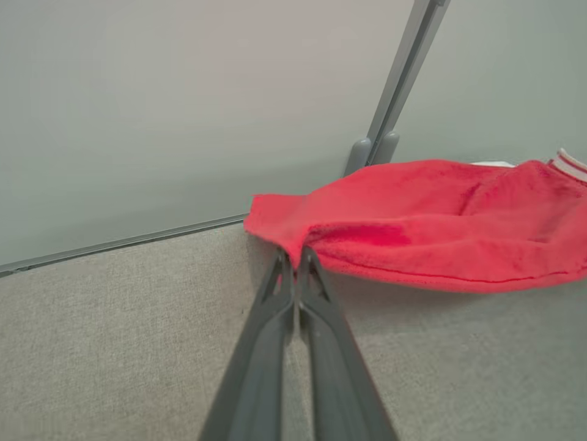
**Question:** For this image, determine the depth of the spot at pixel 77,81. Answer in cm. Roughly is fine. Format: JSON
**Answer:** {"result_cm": 33}

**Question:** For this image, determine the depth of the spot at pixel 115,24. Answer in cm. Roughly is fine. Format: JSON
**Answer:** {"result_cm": 31}

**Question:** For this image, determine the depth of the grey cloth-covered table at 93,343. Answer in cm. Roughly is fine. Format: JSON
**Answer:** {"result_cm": 21}

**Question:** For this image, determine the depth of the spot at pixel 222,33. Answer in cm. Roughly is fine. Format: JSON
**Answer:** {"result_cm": 35}

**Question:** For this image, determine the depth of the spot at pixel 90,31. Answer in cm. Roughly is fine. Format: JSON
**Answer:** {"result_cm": 31}

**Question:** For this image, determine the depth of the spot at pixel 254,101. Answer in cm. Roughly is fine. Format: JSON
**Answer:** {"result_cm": 43}

